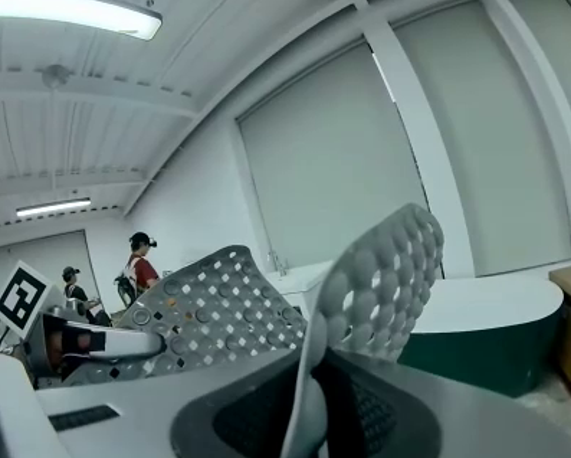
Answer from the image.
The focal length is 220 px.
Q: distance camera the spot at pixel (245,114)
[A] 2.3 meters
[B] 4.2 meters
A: [A] 2.3 meters
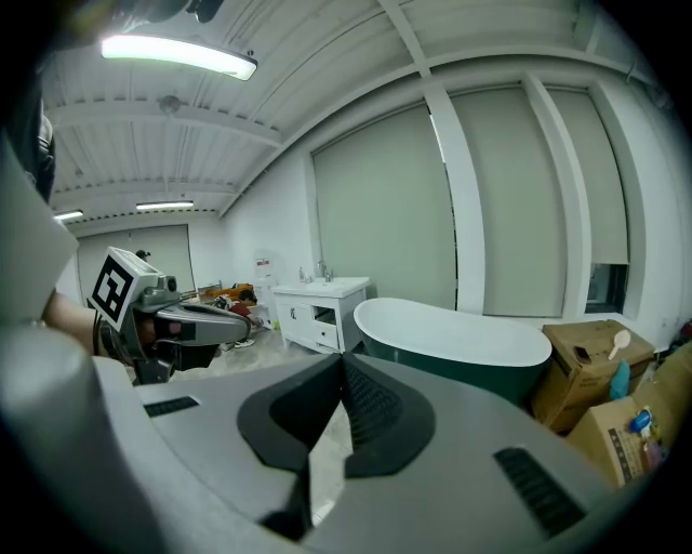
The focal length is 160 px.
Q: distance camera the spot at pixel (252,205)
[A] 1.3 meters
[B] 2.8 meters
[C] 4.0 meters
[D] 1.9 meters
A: [B] 2.8 meters
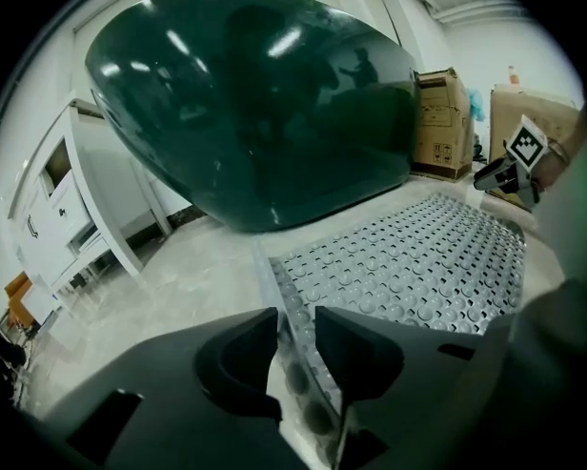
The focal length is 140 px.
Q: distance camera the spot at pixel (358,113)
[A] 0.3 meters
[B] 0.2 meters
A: [A] 0.3 meters
